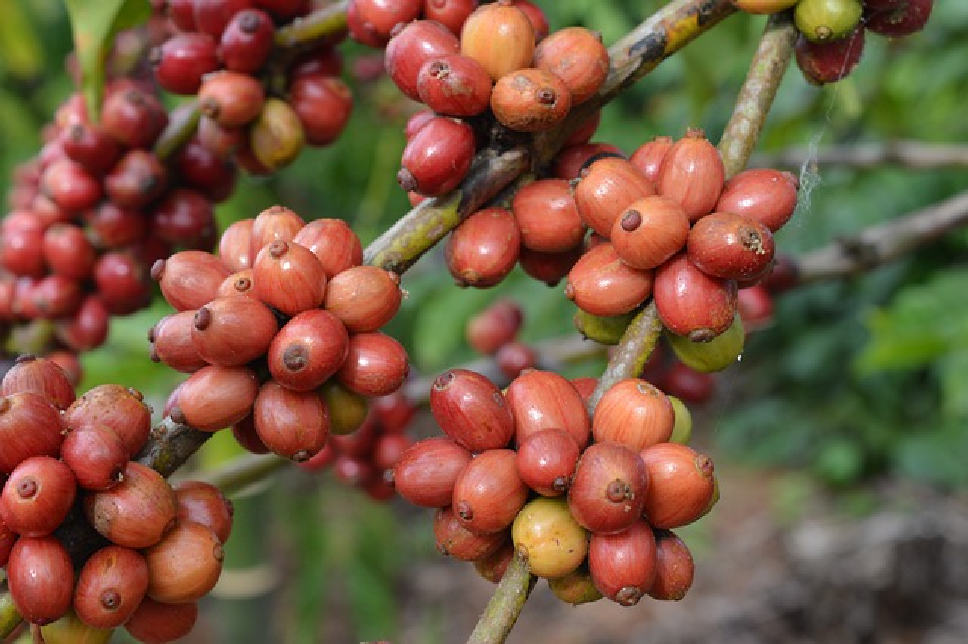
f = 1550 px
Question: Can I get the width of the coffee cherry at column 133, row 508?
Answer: Approximately 1.3 centimetres

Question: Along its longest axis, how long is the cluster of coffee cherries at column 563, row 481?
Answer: Approximately 4.8 centimetres

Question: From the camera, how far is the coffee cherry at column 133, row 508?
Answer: Approximately 24.5 centimetres

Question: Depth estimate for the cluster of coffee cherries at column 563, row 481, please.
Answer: Approximately 24.2 centimetres

